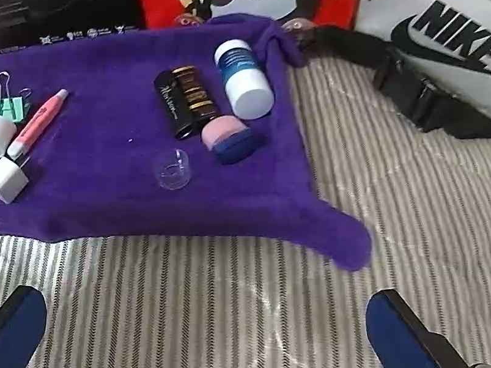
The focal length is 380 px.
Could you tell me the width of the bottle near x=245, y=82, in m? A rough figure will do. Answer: 0.03 metres
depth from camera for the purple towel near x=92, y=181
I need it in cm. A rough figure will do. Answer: 30 centimetres
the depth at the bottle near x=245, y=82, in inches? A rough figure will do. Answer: 12 inches
